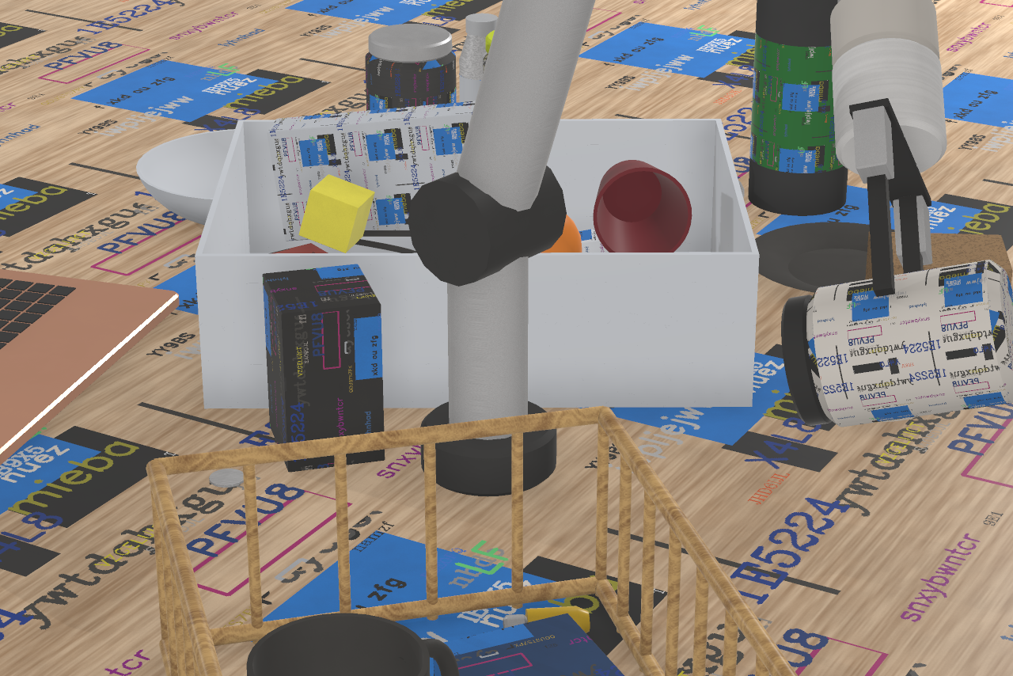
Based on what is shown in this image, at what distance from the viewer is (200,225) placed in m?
1.997

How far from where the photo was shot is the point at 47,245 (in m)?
1.955

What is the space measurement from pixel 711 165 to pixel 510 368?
446 mm

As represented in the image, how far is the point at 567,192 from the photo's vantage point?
1910 mm

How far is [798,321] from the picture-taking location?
51.02 inches

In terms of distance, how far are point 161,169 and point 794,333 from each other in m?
0.895

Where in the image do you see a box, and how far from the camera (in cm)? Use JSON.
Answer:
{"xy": [323, 358], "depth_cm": 154.3}

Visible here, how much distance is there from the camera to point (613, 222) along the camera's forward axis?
1.833 metres

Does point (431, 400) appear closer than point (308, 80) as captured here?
Yes

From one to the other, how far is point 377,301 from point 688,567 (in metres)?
0.281

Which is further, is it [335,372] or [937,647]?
[335,372]

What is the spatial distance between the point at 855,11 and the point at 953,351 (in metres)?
0.247

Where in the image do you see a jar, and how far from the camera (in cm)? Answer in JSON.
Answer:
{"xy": [901, 346], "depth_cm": 126.6}

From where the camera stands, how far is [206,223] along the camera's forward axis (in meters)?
1.672

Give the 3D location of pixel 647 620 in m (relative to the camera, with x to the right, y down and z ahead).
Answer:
(0.082, 0.164, 1.324)

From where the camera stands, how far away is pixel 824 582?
56.46 inches

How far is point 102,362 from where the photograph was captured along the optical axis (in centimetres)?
171.2

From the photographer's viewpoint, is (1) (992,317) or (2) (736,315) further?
(2) (736,315)

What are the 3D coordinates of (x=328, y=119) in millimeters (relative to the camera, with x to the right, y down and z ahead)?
(-142, -174, 1816)
